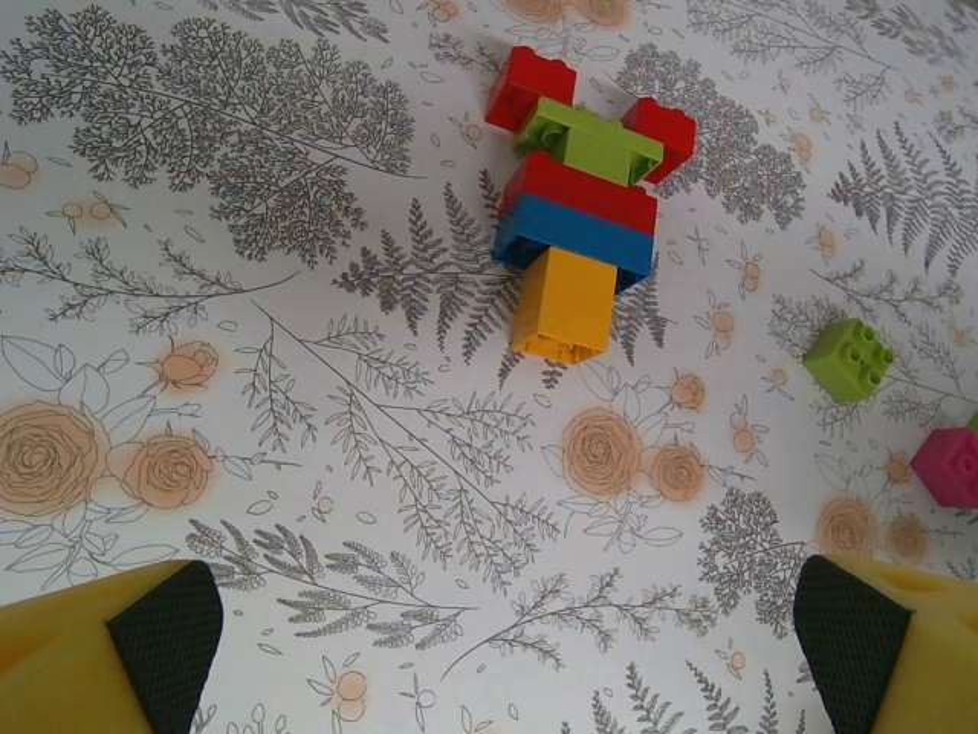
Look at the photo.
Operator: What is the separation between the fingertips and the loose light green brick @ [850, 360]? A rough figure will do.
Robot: approx. 27cm
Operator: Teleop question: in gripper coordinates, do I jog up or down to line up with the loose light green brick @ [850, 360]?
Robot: down
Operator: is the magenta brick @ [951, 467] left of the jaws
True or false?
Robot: false
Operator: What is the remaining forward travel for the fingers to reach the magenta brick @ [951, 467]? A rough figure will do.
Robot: approx. 19cm
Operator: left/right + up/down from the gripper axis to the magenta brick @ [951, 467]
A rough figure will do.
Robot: 24cm right / 11cm down
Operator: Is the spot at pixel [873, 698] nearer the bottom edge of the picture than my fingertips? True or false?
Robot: true
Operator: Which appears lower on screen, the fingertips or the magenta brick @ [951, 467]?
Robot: the fingertips
